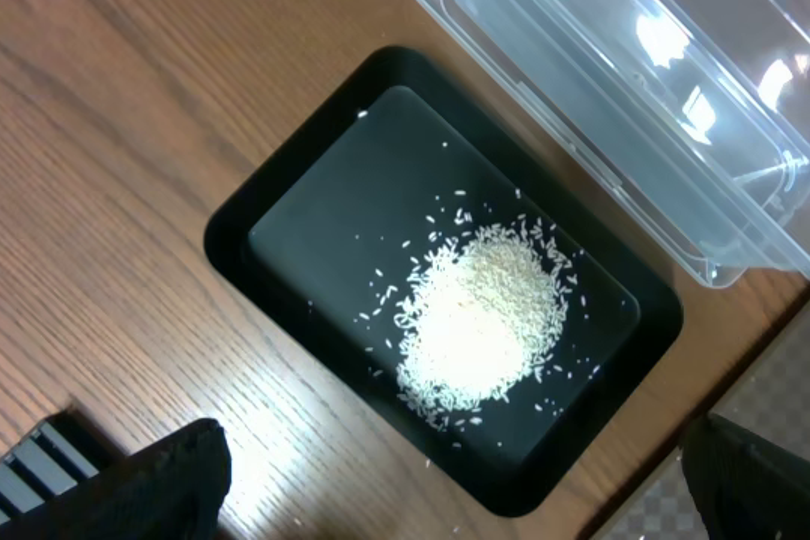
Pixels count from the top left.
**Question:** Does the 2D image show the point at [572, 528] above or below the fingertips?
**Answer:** below

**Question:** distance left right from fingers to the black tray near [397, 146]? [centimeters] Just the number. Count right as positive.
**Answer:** -4

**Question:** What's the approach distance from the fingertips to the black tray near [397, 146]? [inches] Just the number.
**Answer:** 11

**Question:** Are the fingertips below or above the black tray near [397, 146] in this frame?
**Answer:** below

